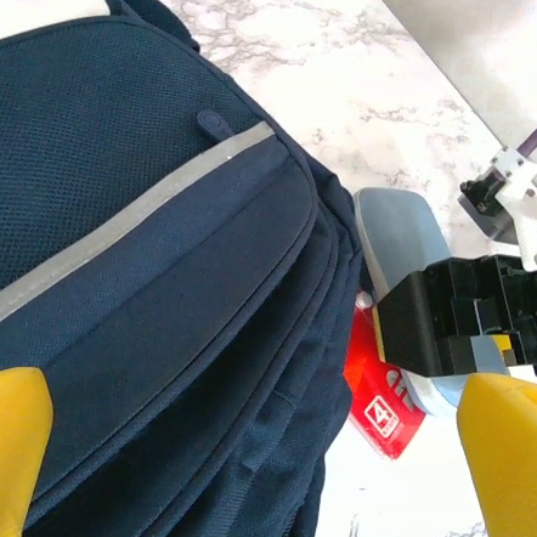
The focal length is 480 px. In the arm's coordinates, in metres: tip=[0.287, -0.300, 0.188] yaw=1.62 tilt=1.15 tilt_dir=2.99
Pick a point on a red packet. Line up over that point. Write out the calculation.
Red packet: pixel (379, 402)
Going straight down, the gripper lands at: (167, 451)
Gap right in the image ≈ 0.165 m
Gap up in the image ≈ 0.062 m
Image right, in the arm's axes = (cos(yaw), sin(yaw)) = (cos(1.62), sin(1.62)) = (-0.049, 0.999)
Image up, in the arm's axes = (-sin(yaw), cos(yaw)) = (-0.999, -0.049)
Move = gap right × image right + gap up × image up = 0.165 × (-0.049, 0.999) + 0.062 × (-0.999, -0.049) = (-0.070, 0.162) m
Goal = tip + move = (0.287, -0.300) + (-0.070, 0.162) = (0.217, -0.138) m
Distance to move = √((-0.070)² + 0.162²) = 0.176 m
Lined up before moving (within 0.02 m)? 0.176 ≥ 0.02, so no
